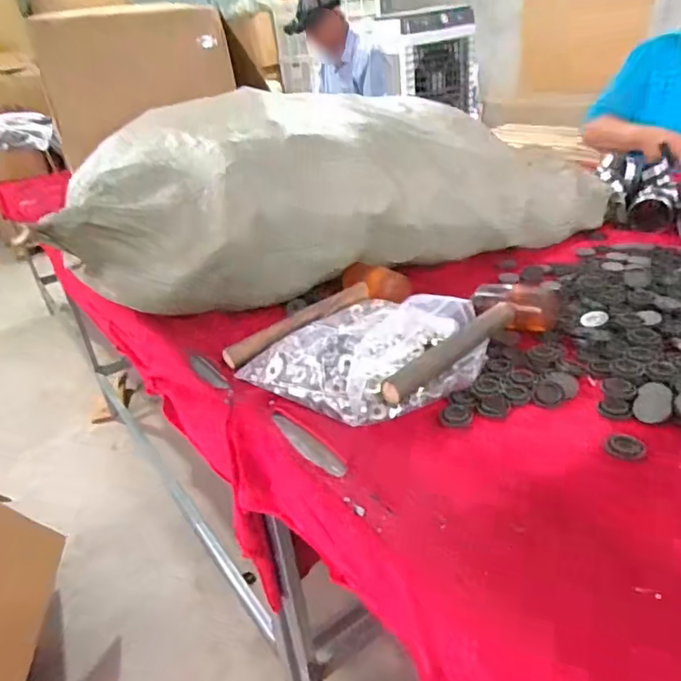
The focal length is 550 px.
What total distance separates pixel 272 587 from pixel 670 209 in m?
0.939

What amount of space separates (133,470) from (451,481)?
1513 mm

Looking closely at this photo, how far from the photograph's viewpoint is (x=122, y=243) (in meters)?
0.704

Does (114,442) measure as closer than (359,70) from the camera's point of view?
Yes

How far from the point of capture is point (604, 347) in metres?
0.646

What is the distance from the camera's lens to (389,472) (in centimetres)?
51.7

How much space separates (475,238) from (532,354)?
30.9 cm

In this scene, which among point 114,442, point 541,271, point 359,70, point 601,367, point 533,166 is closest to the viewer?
point 601,367

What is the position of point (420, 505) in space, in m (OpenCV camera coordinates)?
(0.070, 0.144, 0.476)

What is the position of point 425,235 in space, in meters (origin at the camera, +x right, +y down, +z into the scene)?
(0.138, -0.169, 0.880)

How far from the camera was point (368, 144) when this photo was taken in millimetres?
835

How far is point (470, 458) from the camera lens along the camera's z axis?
0.528 m

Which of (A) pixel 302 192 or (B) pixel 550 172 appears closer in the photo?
(A) pixel 302 192

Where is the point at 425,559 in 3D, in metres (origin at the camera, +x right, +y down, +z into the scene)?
(0.070, 0.179, 0.447)

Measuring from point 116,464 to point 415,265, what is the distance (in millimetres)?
1337

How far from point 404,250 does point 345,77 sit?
2087 mm

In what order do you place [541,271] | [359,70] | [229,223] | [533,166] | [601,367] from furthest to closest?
[359,70] > [533,166] > [541,271] > [229,223] > [601,367]

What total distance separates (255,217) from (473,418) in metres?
0.420

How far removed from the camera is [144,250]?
72.1 cm

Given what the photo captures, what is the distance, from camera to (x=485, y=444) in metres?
0.543

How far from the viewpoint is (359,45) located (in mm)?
2412

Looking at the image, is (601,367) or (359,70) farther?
(359,70)

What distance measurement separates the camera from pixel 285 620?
886mm
